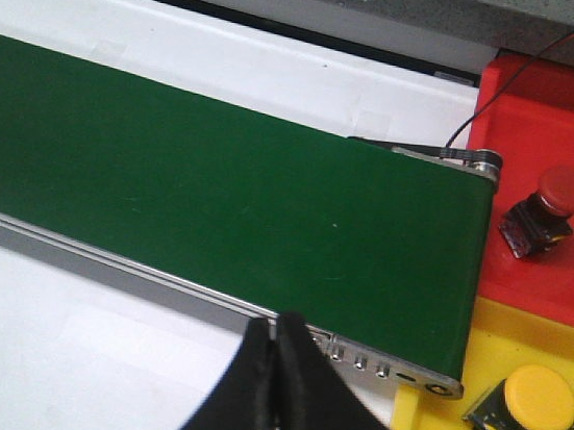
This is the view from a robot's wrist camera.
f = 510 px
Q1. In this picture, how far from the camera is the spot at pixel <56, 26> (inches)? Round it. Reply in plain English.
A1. The depth of the spot at pixel <56, 26> is 21 inches.

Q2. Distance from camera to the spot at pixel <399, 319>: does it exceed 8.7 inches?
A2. Yes.

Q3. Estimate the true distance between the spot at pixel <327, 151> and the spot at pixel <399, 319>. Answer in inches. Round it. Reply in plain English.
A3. The real-world distance between the spot at pixel <327, 151> and the spot at pixel <399, 319> is approximately 5 inches.

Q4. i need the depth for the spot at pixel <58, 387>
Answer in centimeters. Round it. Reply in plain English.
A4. The spot at pixel <58, 387> lies at roughly 35 centimeters from the camera.

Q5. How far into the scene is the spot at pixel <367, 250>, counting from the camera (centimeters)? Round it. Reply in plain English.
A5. Looking through the camera, the spot at pixel <367, 250> is about 34 centimeters away.

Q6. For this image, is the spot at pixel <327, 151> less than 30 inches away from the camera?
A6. Yes.

